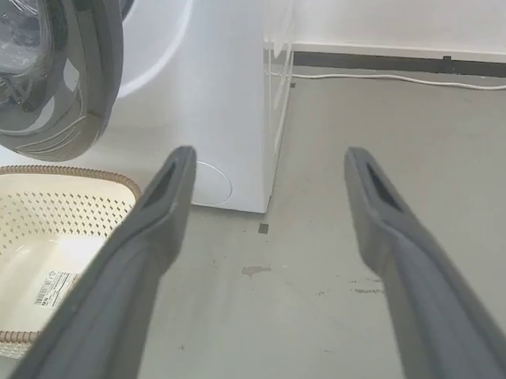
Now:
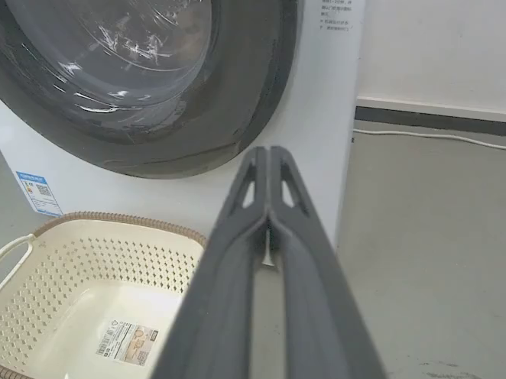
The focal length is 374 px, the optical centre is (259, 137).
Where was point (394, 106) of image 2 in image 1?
[333, 49]
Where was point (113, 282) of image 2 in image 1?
[50, 236]
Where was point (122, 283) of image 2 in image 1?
[59, 236]
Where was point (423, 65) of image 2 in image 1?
[357, 5]
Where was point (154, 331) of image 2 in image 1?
hidden
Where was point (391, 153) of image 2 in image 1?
[330, 96]
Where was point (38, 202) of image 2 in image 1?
out of view
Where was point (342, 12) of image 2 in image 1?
out of view
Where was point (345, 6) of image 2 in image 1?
out of view
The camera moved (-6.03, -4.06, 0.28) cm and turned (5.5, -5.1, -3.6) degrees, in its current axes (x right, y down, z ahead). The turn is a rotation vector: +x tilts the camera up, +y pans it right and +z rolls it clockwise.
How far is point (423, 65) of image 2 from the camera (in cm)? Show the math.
Match in image 1: (357, 5)
Lens distortion: small
Corrected for the turn = (357, 5) rotated by (-5.5, 5.1, 3.6) degrees = (397, 48)
Disparity in x = 397 - 423 = -26 px
Pixels from centre = 397 - 259 = 138 px
Depth = (focal length · move right - pixels from centre · move ahead) / disparity = (374 · (-6.03) - 138 · 0.28) / (-26) = (-2255.22 - 38.64) / (-26) = -2293.86 / (-26) = 88.2 cm
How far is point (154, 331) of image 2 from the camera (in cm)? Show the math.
Match in image 1: hidden, so can't triangulate
Estimated depth ≈ 57.6 cm
